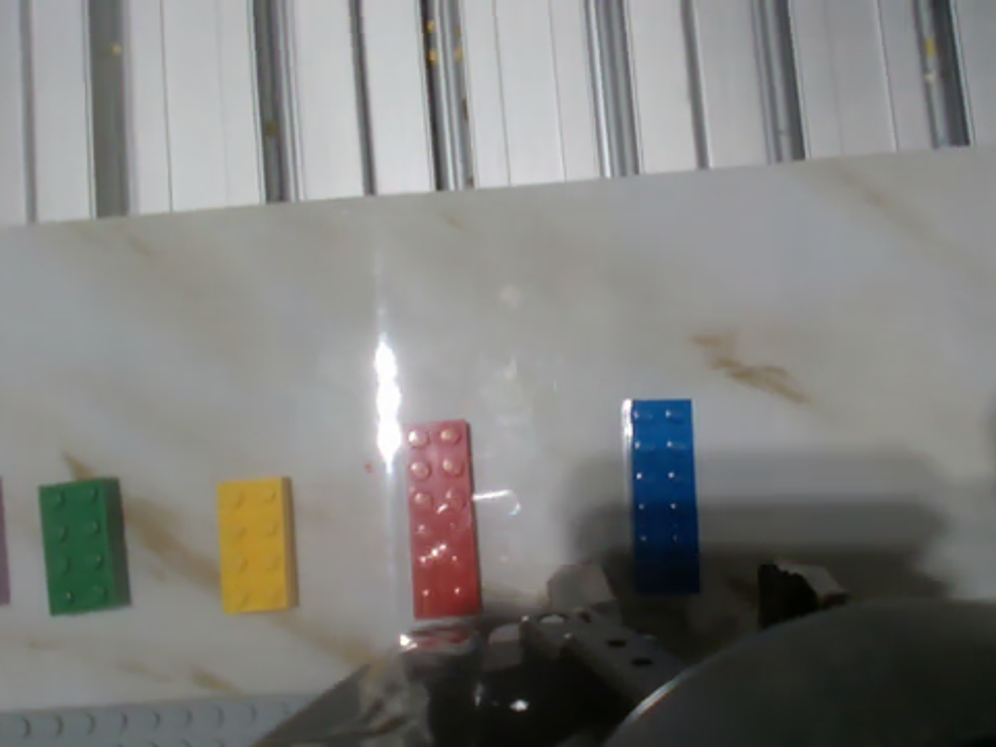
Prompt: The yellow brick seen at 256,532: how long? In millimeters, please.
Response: I'd say 32 mm.

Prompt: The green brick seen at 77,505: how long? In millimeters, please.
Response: I'd say 31 mm.

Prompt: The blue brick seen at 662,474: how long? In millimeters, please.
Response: I'd say 48 mm.

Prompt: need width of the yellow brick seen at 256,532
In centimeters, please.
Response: That'd be about 2 cm.

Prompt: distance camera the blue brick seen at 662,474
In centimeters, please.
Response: 24 cm, roughly.

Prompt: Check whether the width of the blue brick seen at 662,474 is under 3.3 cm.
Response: yes

